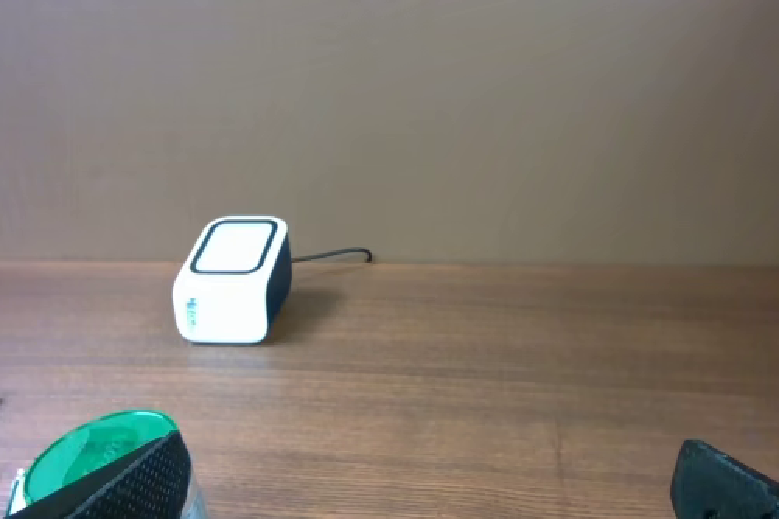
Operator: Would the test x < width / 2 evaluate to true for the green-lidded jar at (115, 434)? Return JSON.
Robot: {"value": "yes"}
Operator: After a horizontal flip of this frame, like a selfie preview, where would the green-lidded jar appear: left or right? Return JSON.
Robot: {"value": "right"}
